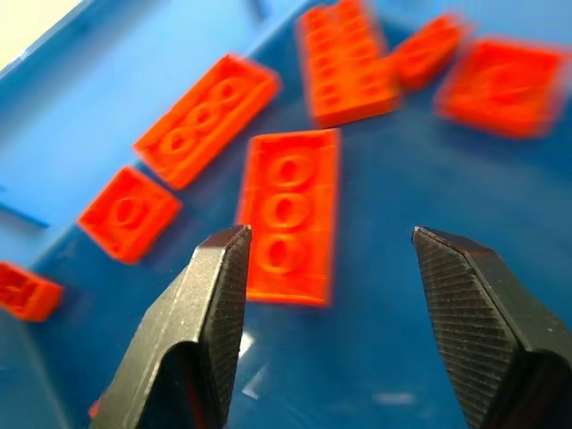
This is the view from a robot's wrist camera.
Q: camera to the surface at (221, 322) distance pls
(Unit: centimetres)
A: It's 6.8cm away.
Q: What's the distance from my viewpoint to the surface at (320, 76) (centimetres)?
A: The camera is 15.3cm from the surface at (320, 76).
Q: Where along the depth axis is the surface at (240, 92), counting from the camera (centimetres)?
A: Roughly 16.0cm from the viewpoint.
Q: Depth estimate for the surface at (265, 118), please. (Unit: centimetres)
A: Looks like 16.2cm.
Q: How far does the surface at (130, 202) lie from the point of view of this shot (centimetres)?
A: It's 15.2cm away.
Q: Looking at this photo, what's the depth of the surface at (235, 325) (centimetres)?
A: Somewhere near 7.9cm.
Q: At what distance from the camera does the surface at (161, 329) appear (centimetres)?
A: Estimated at 6.2cm.
